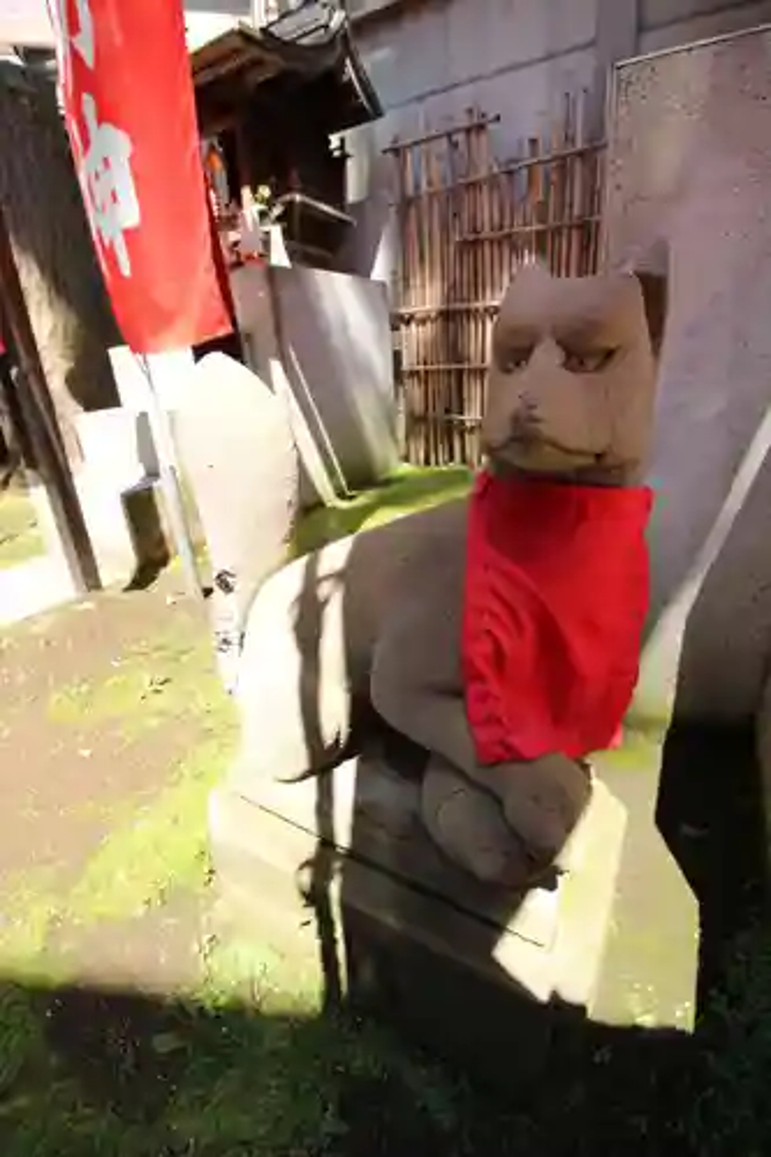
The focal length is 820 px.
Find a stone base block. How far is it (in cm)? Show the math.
Pixel: (420, 912)
Edge pixels: (211, 824), (596, 986)
Size in pixels = √((596 − 211)² + (986 − 824)²) = 418 px
Real size ≈ 49.6 cm
Depth = focal length × real size / size in pixels = 820 × 49.6 / 418 = 97.3 cm
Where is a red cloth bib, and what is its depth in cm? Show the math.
Pixel: (552, 614)
Edge pixels: (538, 757), (566, 484)
Size in pixels = √((566 − 538)² + (757 − 484)²) = 274 px
Real size ≈ 26.1 cm
Depth = focal length × real size / size in pixels = 820 × 26.1 / 274 = 78.1 cm
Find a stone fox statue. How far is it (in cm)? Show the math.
Pixel: (485, 595)
Edge pixels: (424, 822), (637, 281)
Size in pixels = √((637 − 424)² + (822 − 281)²) = 581 px
Real size ≈ 55.8 cm
Depth = focal length × real size / size in pixels = 820 × 55.8 / 581 = 78.8 cm
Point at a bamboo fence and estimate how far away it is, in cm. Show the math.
Pixel: (475, 260)
Edge pixels: (406, 454), (568, 98)
Size in pixels = √((568 − 406)² + (454 − 98)²) = 391 px
Real size ≈ 148.1 cm
Depth = focal length × real size / size in pixels = 820 × 148.1 / 391 = 310.6 cm
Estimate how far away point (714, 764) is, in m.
1.41
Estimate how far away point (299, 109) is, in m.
3.30
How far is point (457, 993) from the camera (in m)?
0.92
